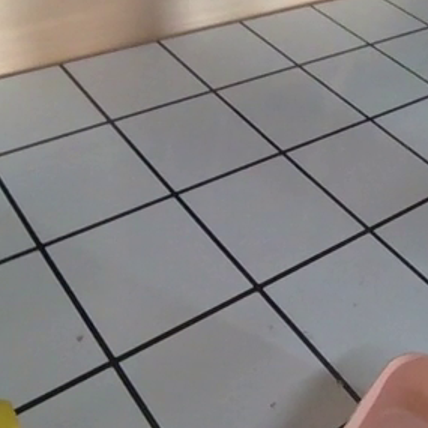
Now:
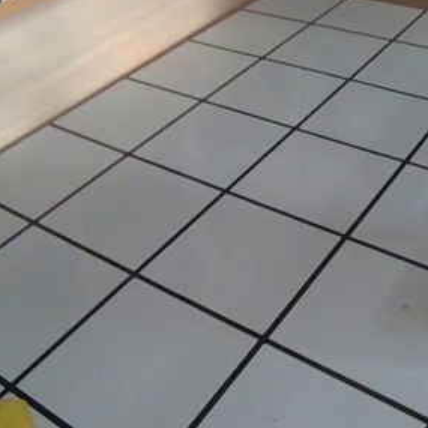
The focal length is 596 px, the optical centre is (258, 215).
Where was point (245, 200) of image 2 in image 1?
[383, 131]
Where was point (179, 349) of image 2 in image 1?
[303, 214]
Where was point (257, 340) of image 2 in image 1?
[364, 229]
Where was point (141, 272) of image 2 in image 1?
[288, 153]
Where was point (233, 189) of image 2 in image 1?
[376, 120]
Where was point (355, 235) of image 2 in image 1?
out of view
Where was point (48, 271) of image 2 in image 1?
[218, 128]
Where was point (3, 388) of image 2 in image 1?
[169, 193]
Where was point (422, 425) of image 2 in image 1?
out of view
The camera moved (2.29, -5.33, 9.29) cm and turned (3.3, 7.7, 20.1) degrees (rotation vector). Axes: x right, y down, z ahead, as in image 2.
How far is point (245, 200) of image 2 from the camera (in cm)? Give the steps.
Same point in image 1: (383, 131)
Lens distortion: small
With the camera's turn undone = (383, 131) rotated by (-3.3, -7.7, -20.1) degrees = (273, 143)
Shift in y = 143 − 200 = -57 px
Pixels from centre = 143 − 215 = -72 px
Depth = (focal length × move down − pixels from centre × move ahead) ÷ shift = (596 × (-5.33) − (-72) × 9.29) ÷ (-57) = (-3176.68 − (-668.88)) ÷ (-57) = -2507.8 ÷ (-57) = 44.0 cm
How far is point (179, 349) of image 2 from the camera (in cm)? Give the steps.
Same point in image 1: (303, 214)
Lens distortion: small
With the camera's turn undone = (303, 214) rotated by (-3.3, -7.7, -20.1) degrees = (227, 246)
Shift in y = 246 − 349 = -103 px
Pixels from centre = 246 − 215 = 31 px
Depth = (focal length × move down − pixels from centre × move ahead) ÷ shift = (596 × (-5.33) − 31 × 9.29) ÷ (-103) = (-3176.68 − 287.99) ÷ (-103) = -3464.67 ÷ (-103) = 33.6 cm
